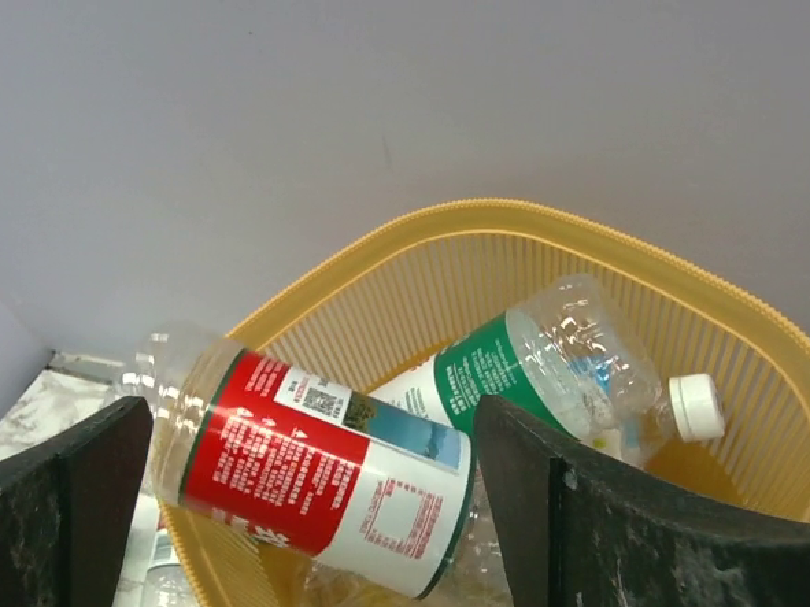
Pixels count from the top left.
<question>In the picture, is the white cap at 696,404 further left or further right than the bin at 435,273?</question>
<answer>Right</answer>
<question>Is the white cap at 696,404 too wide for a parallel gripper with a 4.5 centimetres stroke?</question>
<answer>Nope</answer>
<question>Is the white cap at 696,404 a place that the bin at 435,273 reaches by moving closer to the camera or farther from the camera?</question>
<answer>Closer</answer>
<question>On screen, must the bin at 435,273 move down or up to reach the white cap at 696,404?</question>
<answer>Down</answer>
